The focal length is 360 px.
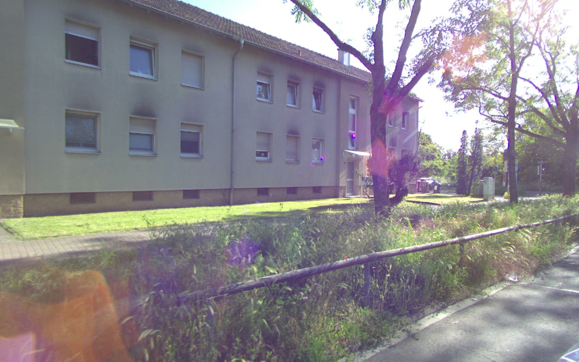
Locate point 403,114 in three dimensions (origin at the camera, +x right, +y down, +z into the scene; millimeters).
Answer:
(9272, -5181, 29283)

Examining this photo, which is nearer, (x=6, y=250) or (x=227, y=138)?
(x=6, y=250)

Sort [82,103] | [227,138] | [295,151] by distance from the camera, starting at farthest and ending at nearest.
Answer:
[295,151], [227,138], [82,103]

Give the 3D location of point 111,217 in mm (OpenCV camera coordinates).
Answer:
(-5031, 1005, 10070)

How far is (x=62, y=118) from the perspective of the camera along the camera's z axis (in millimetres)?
11261

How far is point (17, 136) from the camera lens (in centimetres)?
1029

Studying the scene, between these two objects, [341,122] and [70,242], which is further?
[341,122]

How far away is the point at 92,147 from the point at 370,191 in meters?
16.9

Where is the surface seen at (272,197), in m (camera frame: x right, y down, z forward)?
(-0.84, 0.77, 17.76)

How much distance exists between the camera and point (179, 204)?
1425 cm

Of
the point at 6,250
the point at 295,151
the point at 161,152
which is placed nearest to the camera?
the point at 6,250

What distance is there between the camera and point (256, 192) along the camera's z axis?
1702 cm

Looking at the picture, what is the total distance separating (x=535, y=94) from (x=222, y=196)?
1724 centimetres

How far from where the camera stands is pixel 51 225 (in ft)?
28.3

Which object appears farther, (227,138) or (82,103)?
(227,138)

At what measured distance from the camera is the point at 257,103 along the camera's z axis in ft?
55.3

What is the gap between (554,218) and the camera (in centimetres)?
880

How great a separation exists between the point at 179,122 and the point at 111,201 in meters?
3.87

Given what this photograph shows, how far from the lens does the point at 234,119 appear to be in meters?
15.8

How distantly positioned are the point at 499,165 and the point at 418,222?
151 feet

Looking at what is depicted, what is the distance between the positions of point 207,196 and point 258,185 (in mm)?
2773

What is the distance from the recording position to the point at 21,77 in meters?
10.3

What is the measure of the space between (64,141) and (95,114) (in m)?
1.38
